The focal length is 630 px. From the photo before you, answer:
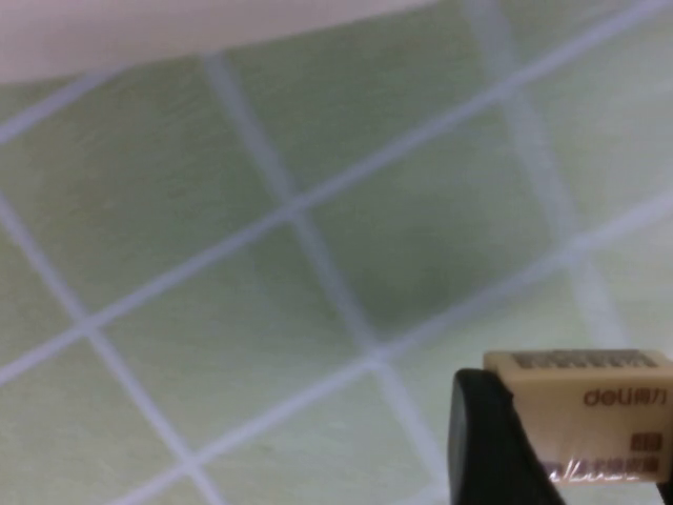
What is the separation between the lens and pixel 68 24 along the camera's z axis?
0.429 feet

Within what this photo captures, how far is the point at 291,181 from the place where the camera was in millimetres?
144

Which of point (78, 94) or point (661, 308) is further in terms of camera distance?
point (661, 308)

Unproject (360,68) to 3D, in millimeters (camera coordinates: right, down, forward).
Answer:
(6, -42, 138)

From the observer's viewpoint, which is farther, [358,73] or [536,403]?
[358,73]

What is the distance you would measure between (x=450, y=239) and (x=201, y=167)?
6.0cm

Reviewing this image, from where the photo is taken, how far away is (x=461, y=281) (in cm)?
15.5

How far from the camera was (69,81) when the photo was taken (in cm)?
13.4

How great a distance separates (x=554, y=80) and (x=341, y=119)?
0.048 meters

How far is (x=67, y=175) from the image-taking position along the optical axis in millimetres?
139

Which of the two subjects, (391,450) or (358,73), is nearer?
(358,73)

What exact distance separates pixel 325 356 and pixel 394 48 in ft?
0.242

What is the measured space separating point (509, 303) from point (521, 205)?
2.5 centimetres

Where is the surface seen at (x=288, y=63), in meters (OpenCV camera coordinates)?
(-0.009, -0.042, 0.137)

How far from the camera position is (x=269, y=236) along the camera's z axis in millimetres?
148

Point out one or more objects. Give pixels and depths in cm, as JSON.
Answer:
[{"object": "eraser", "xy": [589, 405], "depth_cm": 10.9}]

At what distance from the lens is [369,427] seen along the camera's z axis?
6.48 inches

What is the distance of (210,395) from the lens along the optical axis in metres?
0.158
